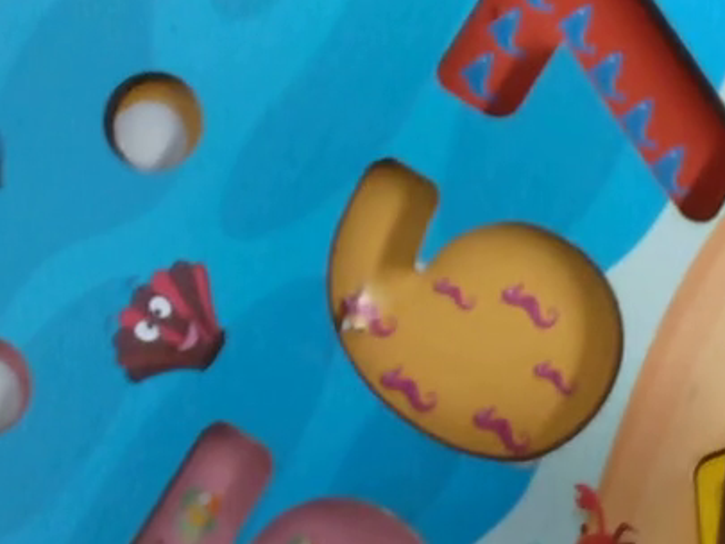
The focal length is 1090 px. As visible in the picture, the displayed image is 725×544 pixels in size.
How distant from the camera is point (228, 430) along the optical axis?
136 mm

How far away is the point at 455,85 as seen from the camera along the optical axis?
0.447 ft

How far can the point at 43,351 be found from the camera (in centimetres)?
13.8

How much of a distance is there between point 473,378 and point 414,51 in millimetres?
42

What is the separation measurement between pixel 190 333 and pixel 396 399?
0.027m

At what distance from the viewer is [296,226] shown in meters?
0.136

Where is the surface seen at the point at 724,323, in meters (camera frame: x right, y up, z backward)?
(0.044, -0.006, -0.132)

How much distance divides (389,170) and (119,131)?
3.5cm

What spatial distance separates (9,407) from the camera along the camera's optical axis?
139mm

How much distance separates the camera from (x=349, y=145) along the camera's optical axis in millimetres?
136

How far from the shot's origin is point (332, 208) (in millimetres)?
135

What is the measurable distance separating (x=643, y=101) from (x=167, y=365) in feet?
0.223

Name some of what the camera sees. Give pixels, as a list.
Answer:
- yellow pentagon (711, 523)

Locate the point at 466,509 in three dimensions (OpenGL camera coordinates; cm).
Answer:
(1.3, -2.9, -13.4)

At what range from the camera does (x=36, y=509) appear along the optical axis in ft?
0.452
